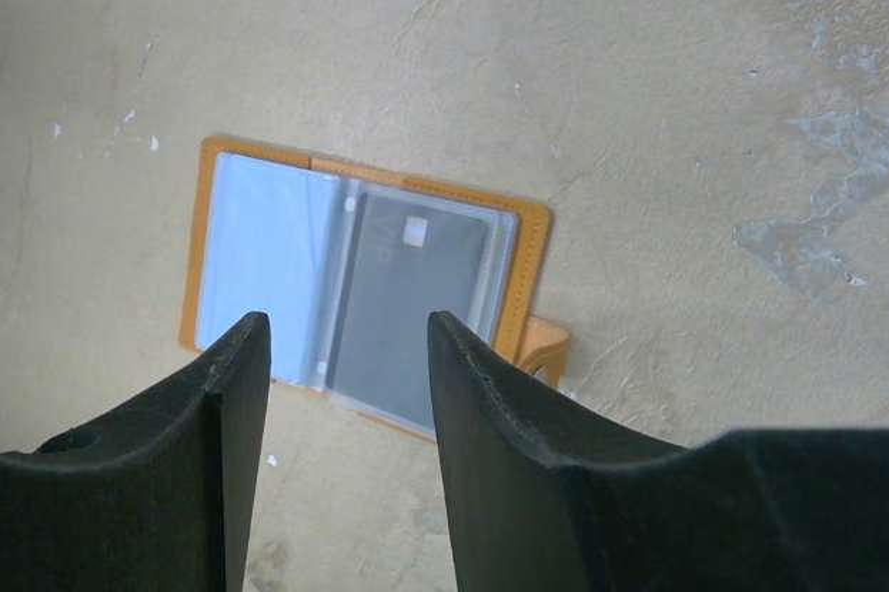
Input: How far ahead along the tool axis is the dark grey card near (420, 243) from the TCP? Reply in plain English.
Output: The remaining forward travel before the fingers are even with the dark grey card near (420, 243) is 77 millimeters.
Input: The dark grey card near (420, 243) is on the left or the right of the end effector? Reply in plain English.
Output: The side of the gripper that the dark grey card near (420, 243) is on is the right.
